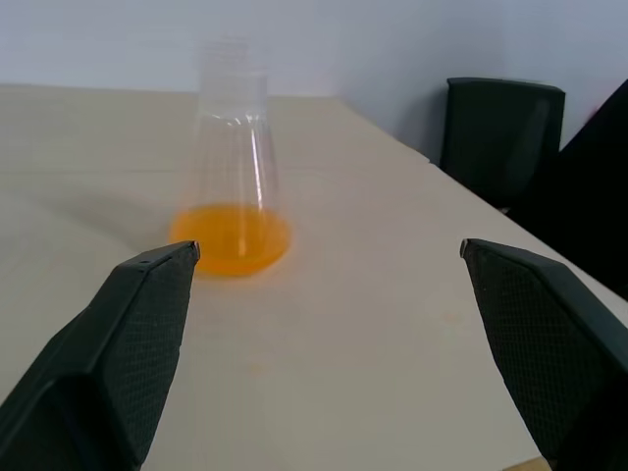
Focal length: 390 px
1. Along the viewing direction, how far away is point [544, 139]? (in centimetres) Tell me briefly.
The estimated depth of point [544, 139] from the camera is 94.1 centimetres.
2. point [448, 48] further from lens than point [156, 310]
Yes.
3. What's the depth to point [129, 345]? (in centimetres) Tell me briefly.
Seen from the camera, point [129, 345] lies at a depth of 6.3 centimetres.
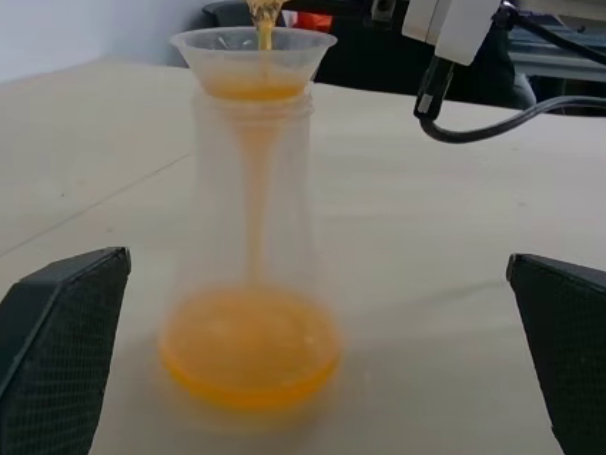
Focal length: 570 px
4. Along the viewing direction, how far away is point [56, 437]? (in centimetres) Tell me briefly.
The estimated depth of point [56, 437] from the camera is 6.7 centimetres.
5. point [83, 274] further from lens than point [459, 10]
No.
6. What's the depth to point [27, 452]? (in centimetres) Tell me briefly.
Seen from the camera, point [27, 452] lies at a depth of 6.1 centimetres.
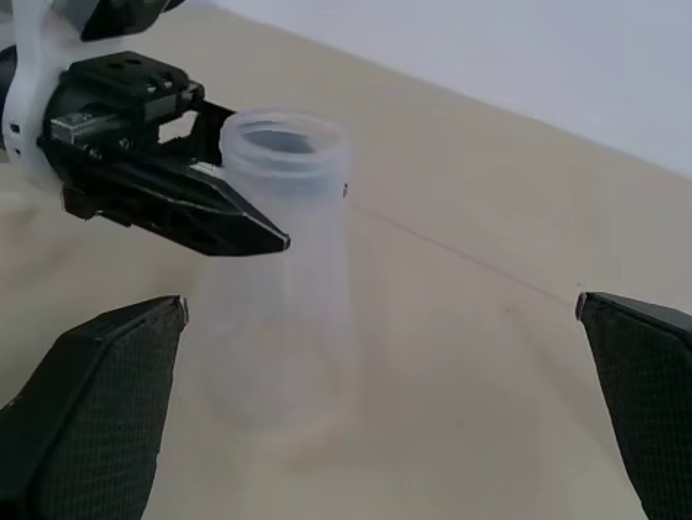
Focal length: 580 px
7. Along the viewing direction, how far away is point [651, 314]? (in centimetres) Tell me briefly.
The estimated depth of point [651, 314] from the camera is 8.0 centimetres.
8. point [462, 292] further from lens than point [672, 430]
Yes.
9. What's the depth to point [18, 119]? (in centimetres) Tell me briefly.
Seen from the camera, point [18, 119] lies at a depth of 21.1 centimetres.
